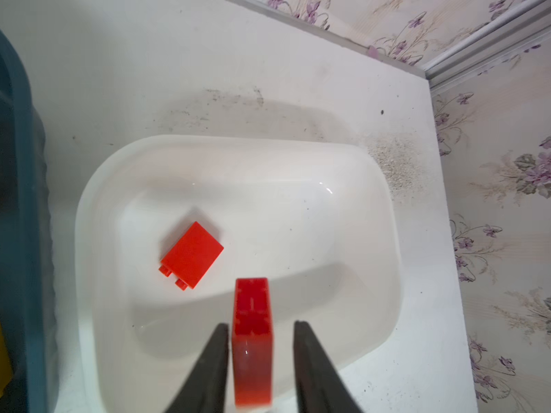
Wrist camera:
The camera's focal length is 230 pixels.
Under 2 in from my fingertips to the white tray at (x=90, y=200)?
Nope.
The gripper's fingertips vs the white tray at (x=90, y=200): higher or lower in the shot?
Lower.
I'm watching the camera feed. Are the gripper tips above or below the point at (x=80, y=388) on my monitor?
Above.
